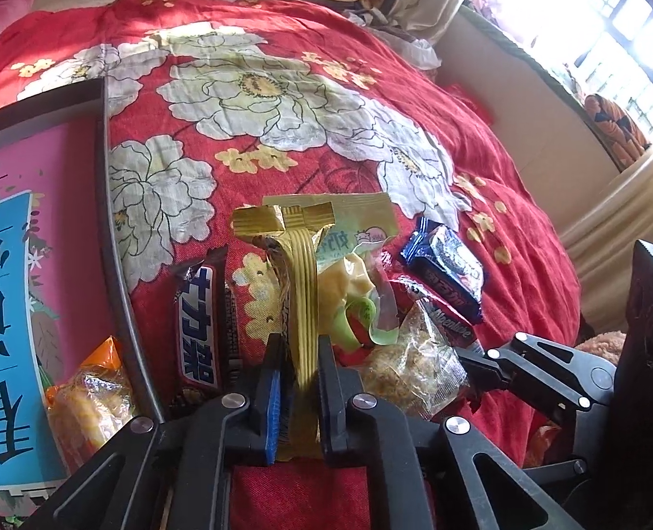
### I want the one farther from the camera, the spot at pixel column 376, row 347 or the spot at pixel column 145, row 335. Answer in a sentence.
It's the spot at pixel column 376, row 347.

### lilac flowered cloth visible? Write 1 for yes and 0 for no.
0

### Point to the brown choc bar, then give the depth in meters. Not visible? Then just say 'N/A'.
column 201, row 321, 0.116 m

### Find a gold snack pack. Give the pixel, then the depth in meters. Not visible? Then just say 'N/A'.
column 296, row 283, 0.105 m

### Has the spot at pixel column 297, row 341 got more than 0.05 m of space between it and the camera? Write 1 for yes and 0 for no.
1

